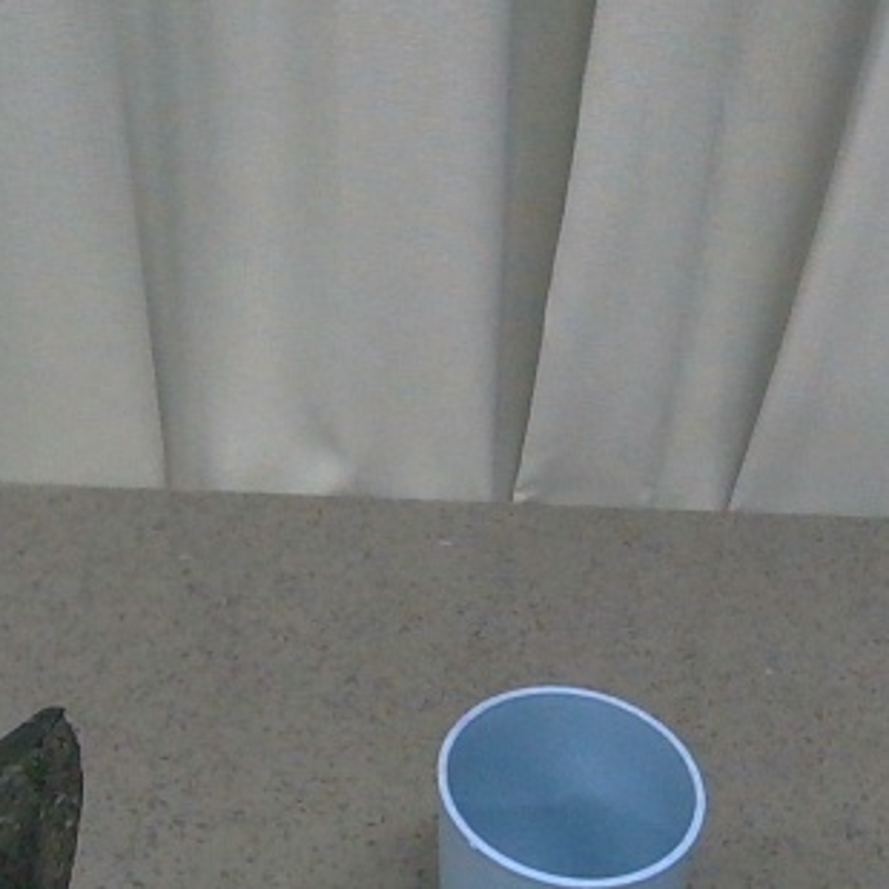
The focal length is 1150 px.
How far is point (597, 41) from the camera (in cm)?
52.6
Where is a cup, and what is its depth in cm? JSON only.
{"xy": [569, 790], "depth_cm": 38.9}
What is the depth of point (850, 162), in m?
0.56
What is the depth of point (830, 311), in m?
0.60
